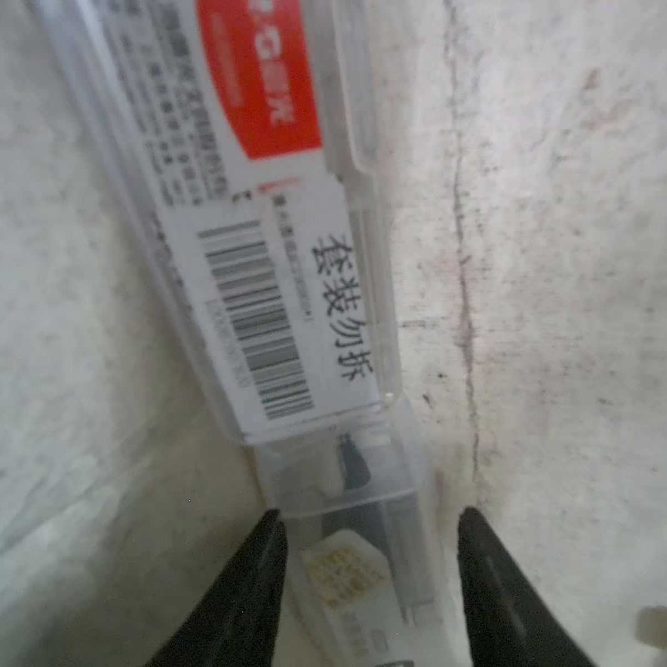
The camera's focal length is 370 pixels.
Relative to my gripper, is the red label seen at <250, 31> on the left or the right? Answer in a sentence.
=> To bring the tool in line with the red label seen at <250, 31>, nudge it left.
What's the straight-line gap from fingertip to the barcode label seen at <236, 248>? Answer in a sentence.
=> The straight-line distance between the gripper tips and the barcode label seen at <236, 248> is 2.9 inches.
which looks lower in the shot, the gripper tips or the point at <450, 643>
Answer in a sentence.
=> The point at <450, 643> is lower in the shot.
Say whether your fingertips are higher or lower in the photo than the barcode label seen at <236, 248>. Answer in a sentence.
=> The fingertips are lower in the photo.
